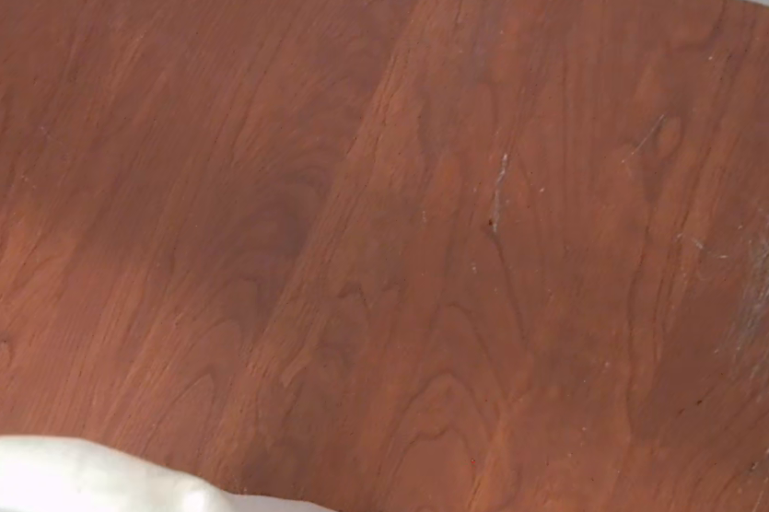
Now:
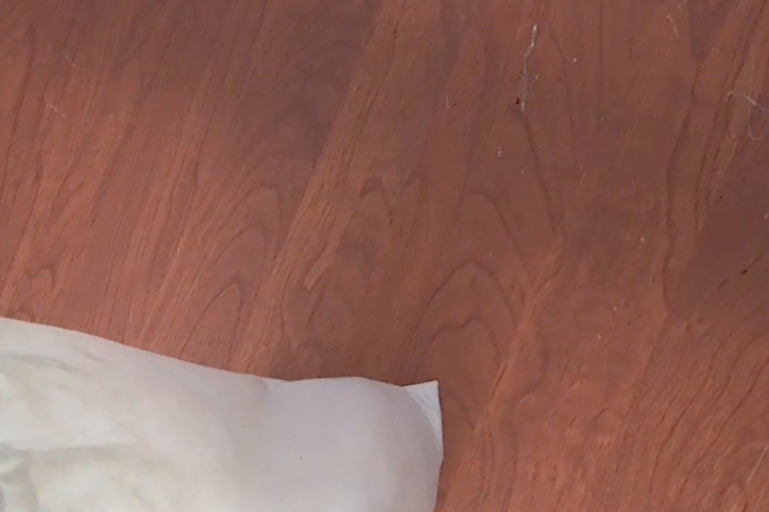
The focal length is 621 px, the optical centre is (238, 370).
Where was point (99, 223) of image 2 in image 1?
[65, 300]
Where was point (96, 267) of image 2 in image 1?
[59, 346]
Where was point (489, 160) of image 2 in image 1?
[464, 275]
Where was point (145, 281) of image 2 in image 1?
[112, 365]
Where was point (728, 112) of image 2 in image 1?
[678, 252]
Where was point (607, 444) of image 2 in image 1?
out of view
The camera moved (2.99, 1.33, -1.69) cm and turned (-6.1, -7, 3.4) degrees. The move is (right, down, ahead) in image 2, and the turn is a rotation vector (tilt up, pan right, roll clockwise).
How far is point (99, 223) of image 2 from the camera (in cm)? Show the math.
In image 1: (65, 300)
Lens distortion: small, but non-square pixels can throw off triangulation
Estimated depth ≈ 43.5 cm
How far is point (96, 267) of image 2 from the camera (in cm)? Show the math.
In image 1: (59, 346)
Lens distortion: small
Without the rotation = (59, 346) rotated by (6.1, 7, -3.4) degrees = (135, 289)
Disparity in x = 135 - 96 = 39 px
Pixels from centre = 135 - 238 = -103 px
Depth = (focal length · move right - pixels from centre · move ahead) / disparity = (621 · 2.99 - (-103) · (-1.69)) / 39 = (1856.79 - 174.07) / 39 = 1682.72 / 39 = 43.1 cm
